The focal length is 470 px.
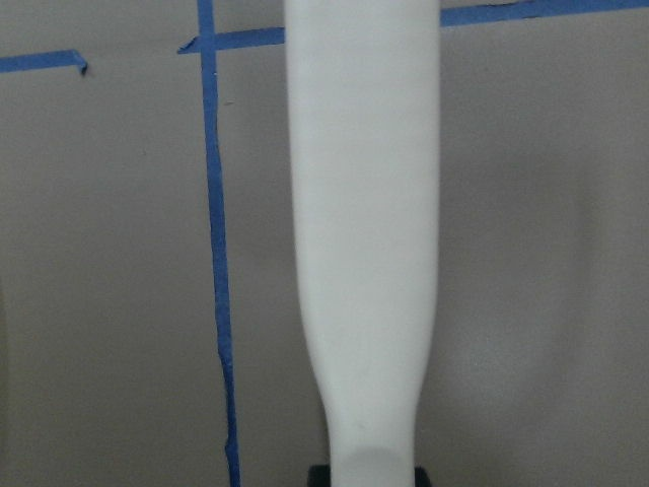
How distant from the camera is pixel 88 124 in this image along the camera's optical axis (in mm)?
308

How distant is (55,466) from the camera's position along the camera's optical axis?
0.328 m

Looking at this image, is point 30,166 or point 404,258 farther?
point 30,166

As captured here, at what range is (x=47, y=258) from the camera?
0.319 m

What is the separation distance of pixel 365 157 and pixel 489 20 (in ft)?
0.699

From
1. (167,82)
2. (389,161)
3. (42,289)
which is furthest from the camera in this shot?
(42,289)

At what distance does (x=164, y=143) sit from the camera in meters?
0.302

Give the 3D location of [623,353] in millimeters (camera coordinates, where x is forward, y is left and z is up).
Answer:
(274, -174, -65)

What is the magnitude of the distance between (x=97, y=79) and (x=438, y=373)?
288 millimetres

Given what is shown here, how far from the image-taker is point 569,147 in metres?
0.270

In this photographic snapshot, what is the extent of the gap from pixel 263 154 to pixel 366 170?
19.5 centimetres

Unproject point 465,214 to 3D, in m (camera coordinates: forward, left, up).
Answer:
(0.281, -0.084, 0.016)

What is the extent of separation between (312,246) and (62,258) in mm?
269

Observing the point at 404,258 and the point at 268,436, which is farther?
the point at 268,436

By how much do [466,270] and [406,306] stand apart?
18.1 cm

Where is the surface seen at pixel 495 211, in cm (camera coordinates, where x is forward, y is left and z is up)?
(27.8, -10.1, 1.8)

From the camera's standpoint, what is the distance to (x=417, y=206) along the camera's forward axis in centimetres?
11.2

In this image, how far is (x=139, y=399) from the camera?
0.316m

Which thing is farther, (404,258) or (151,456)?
(151,456)

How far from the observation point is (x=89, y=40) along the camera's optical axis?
11.97 inches

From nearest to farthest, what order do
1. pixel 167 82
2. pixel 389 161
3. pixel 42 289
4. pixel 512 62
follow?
pixel 389 161
pixel 512 62
pixel 167 82
pixel 42 289

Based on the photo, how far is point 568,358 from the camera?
27.9 centimetres

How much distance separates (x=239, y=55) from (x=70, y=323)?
0.212 meters
